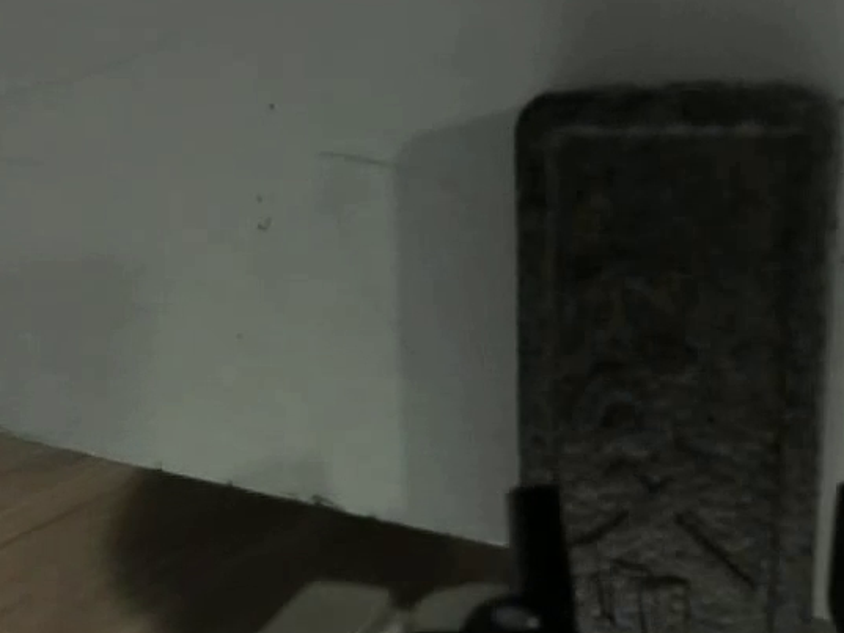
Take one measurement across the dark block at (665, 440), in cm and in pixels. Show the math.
True size ~ 4.8 cm
Opposite edges: (518, 437), (820, 445)
Size in pixels = sqrt((820 - 518)**2 + (445 - 437)**2) = 302 px
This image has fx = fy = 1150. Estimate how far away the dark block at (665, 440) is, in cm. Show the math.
Depth = focal length * true size / size in pixels = 1150 * 4.8 / 302 = 18.3 cm
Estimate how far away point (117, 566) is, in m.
0.821
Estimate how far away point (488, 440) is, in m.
0.226
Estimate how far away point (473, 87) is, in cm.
21.3
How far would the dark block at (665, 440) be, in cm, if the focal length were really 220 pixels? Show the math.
Depth = focal length * true size / size in pixels = 220 * 4.8 / 302 = 3.5 cm
